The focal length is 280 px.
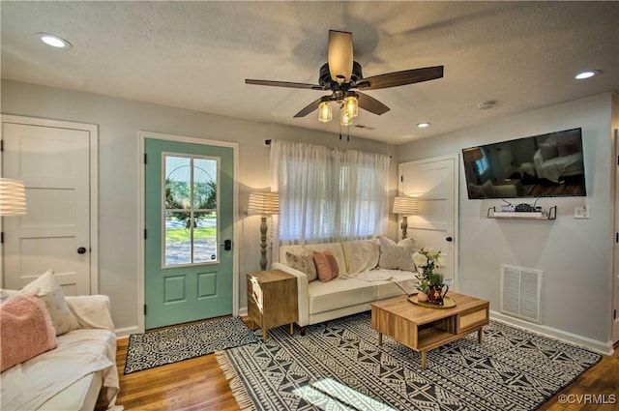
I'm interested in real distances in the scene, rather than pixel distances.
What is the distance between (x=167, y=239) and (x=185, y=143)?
43.8 inches

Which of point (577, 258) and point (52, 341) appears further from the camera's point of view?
point (577, 258)

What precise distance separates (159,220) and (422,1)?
308cm

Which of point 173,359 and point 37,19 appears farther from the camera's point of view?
point 173,359

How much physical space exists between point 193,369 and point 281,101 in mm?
2664

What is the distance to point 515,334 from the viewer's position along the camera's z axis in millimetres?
3119

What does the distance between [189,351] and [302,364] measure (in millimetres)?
1087

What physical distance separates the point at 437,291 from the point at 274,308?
1.63 meters

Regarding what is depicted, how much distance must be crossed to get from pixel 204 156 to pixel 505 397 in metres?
3.57

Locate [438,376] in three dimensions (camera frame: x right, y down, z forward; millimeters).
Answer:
(1046, 1387, 2305)

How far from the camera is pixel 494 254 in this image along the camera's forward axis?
362 centimetres

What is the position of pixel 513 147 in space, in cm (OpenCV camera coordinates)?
(239, -68, 334)

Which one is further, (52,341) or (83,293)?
(83,293)

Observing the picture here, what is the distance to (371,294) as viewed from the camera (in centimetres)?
342

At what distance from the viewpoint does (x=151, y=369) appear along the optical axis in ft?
7.83

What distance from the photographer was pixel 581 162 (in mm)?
2861

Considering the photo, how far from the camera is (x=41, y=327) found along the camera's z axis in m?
1.74

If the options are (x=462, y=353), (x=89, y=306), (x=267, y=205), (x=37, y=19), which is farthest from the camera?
(x=267, y=205)

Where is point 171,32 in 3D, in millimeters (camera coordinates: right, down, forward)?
(-900, -1130, 1856)

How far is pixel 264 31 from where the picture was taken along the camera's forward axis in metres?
1.83

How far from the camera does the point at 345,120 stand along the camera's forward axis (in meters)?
2.03

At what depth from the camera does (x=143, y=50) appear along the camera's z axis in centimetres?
207

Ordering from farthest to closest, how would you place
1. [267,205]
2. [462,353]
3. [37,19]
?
[267,205] > [462,353] > [37,19]
